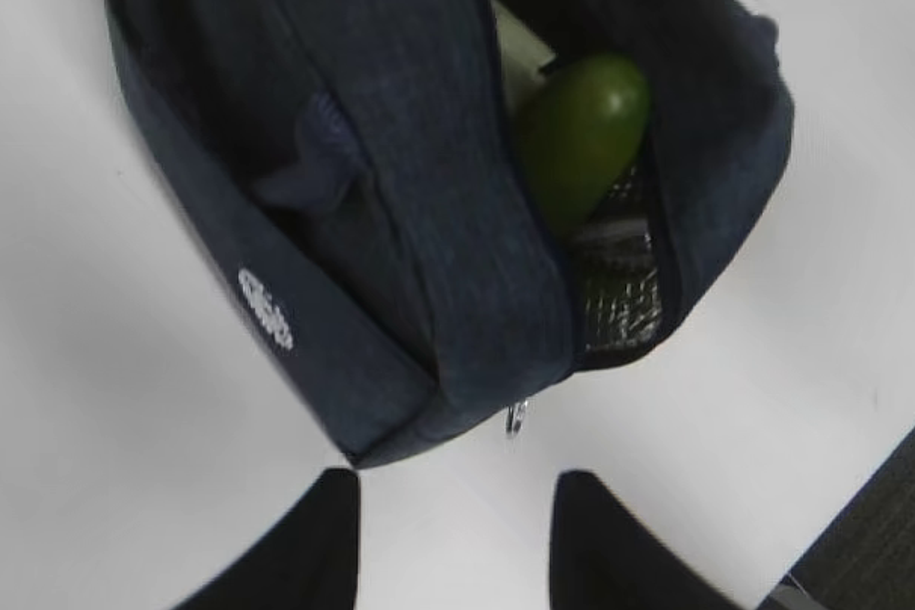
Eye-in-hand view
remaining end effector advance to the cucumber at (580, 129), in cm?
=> 11.0 centimetres.
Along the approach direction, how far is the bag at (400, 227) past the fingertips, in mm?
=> 48 millimetres.
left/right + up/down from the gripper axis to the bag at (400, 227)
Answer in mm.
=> Left: 12 millimetres; up: 37 millimetres.
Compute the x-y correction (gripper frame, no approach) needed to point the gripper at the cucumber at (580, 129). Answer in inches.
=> Right: 1.3 inches; up: 1.9 inches.
